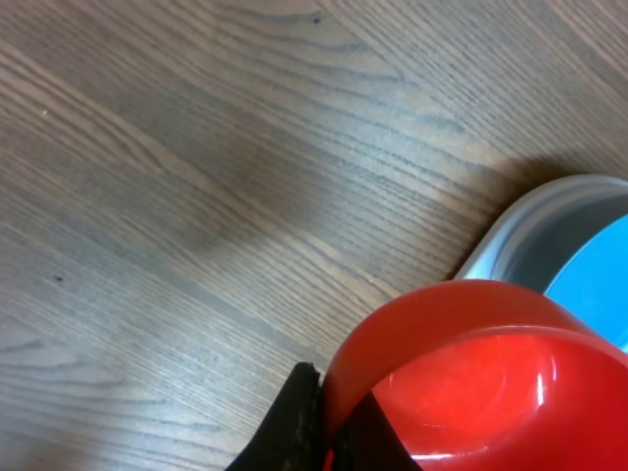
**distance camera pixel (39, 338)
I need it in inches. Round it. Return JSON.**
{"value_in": 12}

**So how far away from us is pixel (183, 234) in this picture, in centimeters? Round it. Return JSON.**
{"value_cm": 28}

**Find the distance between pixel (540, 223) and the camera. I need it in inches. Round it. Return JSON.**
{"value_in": 10}

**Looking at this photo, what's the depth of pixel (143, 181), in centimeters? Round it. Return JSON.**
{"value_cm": 27}

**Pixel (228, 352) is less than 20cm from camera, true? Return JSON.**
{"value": false}

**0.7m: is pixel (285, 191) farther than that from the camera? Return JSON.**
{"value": false}

